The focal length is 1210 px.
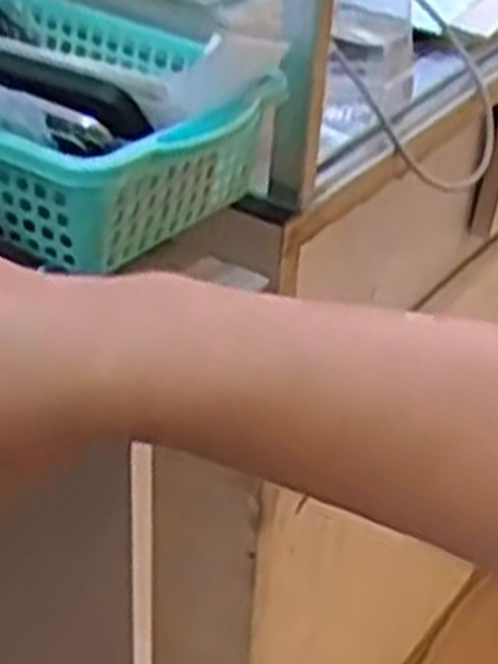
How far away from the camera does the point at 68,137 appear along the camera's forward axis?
56.5 centimetres

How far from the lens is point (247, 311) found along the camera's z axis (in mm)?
390

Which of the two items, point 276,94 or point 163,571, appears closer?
point 276,94

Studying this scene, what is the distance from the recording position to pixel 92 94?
1.903 feet

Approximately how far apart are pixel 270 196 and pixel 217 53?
0.306 feet

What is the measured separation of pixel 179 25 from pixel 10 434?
15.65 inches

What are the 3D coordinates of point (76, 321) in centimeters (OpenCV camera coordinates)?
(-5.3, -0.3, 37.8)

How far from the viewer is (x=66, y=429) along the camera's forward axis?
1.226 ft

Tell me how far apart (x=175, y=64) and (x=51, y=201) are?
0.16 meters

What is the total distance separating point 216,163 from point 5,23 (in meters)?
0.20

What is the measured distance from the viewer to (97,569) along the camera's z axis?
2.790ft

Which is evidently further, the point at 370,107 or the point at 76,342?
the point at 370,107

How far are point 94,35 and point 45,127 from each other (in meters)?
0.18

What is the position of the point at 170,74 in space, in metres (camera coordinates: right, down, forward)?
(-0.043, -0.139, 0.682)

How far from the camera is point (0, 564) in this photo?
0.89 m

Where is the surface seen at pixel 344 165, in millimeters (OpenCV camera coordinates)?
(61, -105, 787)

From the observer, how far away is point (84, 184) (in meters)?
0.54

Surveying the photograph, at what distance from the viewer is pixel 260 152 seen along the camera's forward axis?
0.69 metres

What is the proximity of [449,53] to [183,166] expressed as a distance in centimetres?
38.0

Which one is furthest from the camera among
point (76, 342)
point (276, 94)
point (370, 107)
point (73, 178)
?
point (370, 107)

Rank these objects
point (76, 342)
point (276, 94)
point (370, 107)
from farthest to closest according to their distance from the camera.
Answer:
point (370, 107) → point (276, 94) → point (76, 342)

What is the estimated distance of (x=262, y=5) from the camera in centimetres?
67.8
